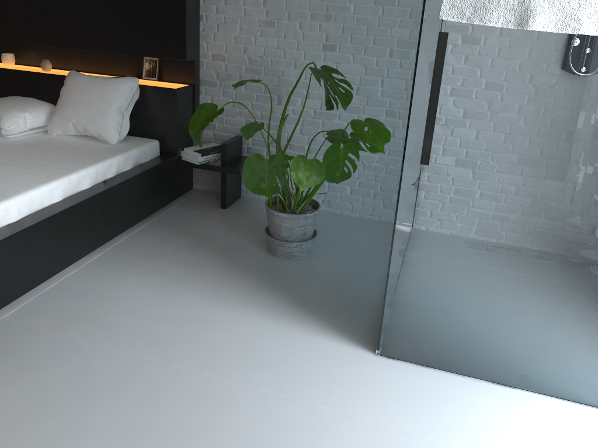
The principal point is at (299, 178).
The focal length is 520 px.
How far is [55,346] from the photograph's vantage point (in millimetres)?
2013

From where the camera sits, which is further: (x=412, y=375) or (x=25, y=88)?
(x=25, y=88)

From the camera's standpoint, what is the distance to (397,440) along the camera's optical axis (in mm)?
1679

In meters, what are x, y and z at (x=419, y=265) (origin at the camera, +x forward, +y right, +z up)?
(1.92, 0.45, -0.33)

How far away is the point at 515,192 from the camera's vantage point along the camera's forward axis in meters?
1.74

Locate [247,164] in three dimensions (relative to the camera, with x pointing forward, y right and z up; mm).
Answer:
(2446, -242, 63)

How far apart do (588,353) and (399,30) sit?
1.97 meters

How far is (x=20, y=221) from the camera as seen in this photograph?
7.50 ft

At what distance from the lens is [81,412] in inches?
67.2

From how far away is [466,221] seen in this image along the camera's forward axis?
1815mm

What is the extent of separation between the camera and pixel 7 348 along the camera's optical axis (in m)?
1.99

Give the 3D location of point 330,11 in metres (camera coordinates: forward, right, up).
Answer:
(3.12, 0.19, 1.01)

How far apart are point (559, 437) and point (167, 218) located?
235 centimetres

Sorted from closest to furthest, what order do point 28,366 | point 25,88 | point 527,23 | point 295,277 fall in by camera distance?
point 527,23 → point 28,366 → point 295,277 → point 25,88

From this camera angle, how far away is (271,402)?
1804 mm

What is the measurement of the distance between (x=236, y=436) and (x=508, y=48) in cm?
150

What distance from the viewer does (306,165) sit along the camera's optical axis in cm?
220

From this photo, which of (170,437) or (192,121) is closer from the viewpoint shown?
(170,437)

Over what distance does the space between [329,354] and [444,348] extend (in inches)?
17.7

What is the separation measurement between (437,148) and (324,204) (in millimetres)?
1779

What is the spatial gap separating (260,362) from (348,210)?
5.31ft

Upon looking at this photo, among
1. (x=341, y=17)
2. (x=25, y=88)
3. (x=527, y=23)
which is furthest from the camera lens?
(x=25, y=88)

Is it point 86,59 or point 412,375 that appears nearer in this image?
point 412,375
